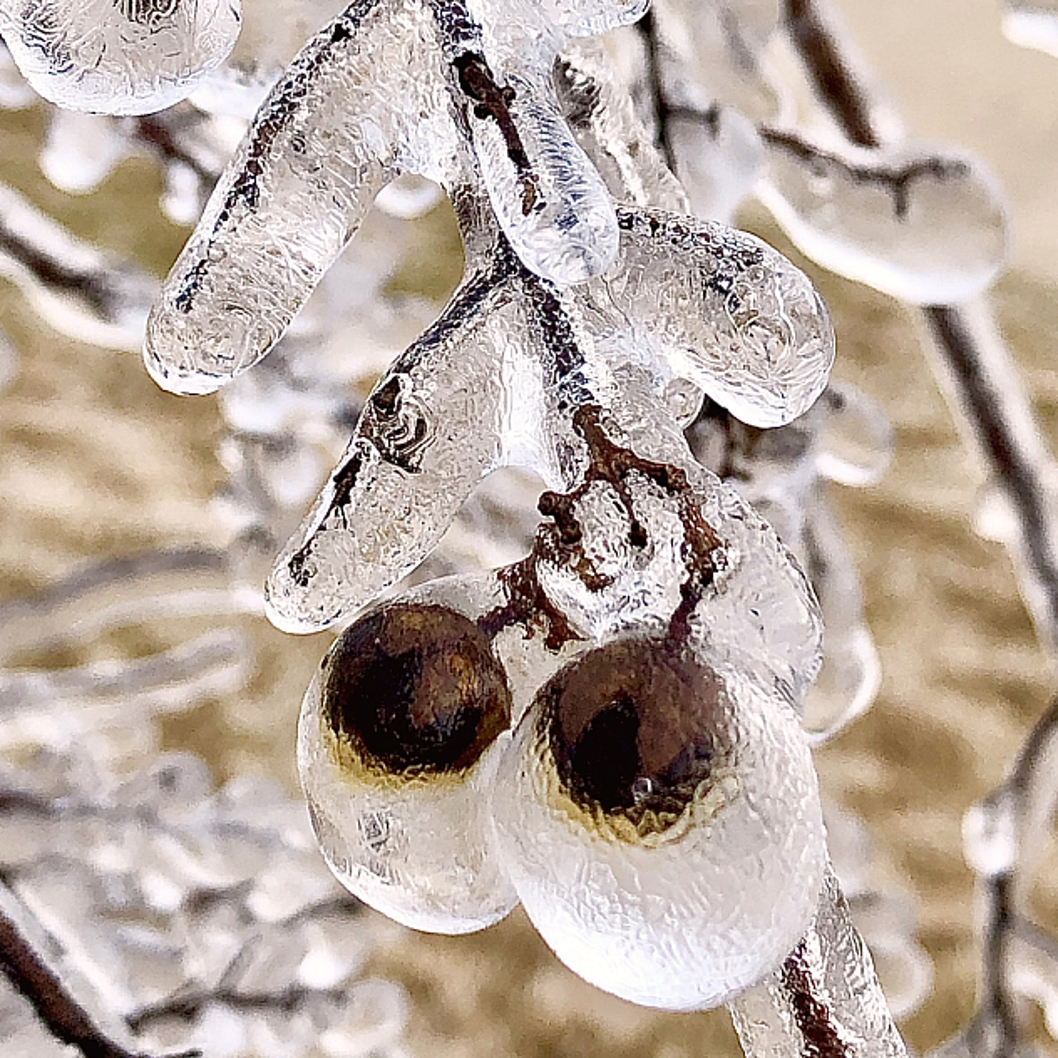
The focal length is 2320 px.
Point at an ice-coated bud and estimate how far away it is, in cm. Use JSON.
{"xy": [662, 824], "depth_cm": 9.8}
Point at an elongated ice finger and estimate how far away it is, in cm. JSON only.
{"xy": [287, 198], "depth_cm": 10.6}
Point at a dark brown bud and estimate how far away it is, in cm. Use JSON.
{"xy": [635, 734], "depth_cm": 9.7}
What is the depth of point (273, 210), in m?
0.11
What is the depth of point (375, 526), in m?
0.10
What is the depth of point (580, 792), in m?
0.10
